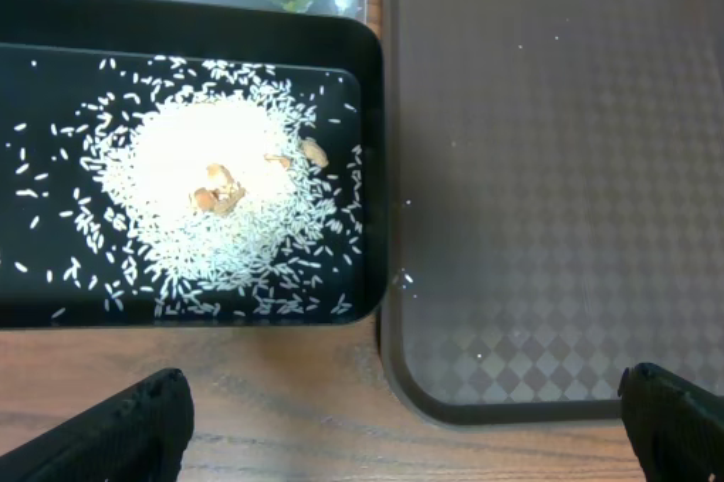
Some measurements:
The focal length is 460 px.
To center on the black tray seen at 33,36, the arm must translate left.
Depth-wise, along the approach, the black tray seen at 33,36 lies in front of the fingers by 0.23 m.
